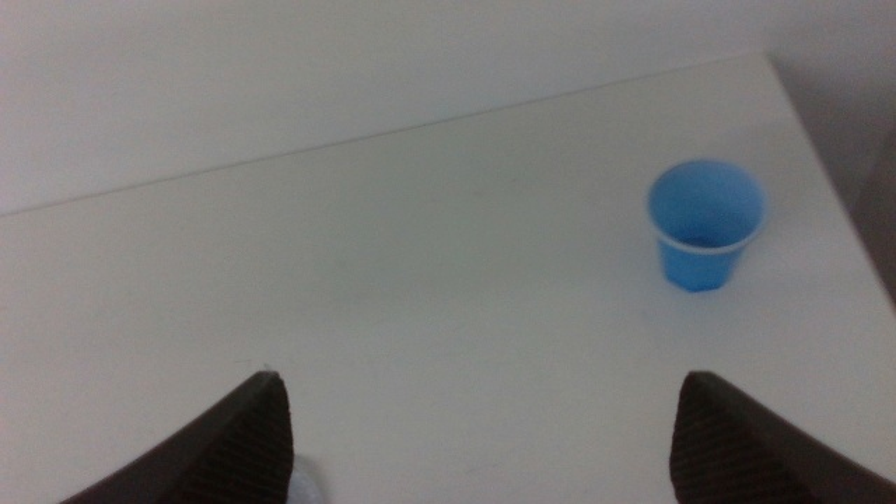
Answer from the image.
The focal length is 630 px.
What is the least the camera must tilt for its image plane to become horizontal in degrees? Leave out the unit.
36
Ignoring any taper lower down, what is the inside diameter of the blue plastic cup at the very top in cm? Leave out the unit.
5.9
